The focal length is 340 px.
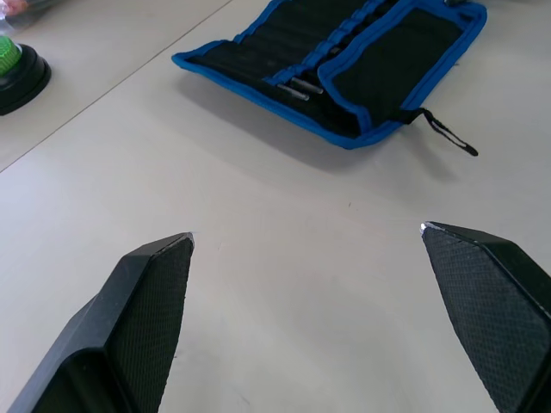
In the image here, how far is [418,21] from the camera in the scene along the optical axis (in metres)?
0.268

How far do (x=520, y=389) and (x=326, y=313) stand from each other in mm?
108

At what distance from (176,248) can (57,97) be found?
0.298m

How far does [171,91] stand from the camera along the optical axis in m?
0.288

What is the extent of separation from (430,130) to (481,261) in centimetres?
17.6

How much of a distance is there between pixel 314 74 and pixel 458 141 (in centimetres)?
10.8

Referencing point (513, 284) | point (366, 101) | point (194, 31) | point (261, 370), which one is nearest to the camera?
point (513, 284)

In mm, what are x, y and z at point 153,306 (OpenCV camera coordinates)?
(-26, 21, 70)

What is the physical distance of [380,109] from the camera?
0.713ft

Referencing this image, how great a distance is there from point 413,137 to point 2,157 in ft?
1.020

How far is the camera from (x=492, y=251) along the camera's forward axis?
0.071m

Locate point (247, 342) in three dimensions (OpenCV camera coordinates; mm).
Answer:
(-14, 65, 162)

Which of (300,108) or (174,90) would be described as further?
(174,90)

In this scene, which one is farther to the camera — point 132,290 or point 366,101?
point 366,101

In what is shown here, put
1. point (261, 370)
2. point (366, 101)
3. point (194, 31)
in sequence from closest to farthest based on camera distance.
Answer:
point (261, 370) → point (366, 101) → point (194, 31)

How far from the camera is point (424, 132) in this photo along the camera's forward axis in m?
0.227

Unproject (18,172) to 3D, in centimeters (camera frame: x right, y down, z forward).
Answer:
(-19.5, -2.5, 25.3)

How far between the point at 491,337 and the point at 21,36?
0.505m

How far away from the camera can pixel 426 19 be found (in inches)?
10.61

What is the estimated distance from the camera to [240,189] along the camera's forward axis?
0.218 meters

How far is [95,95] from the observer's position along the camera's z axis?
298mm

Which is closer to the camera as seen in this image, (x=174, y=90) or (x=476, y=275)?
(x=476, y=275)

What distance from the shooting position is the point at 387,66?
0.792 ft
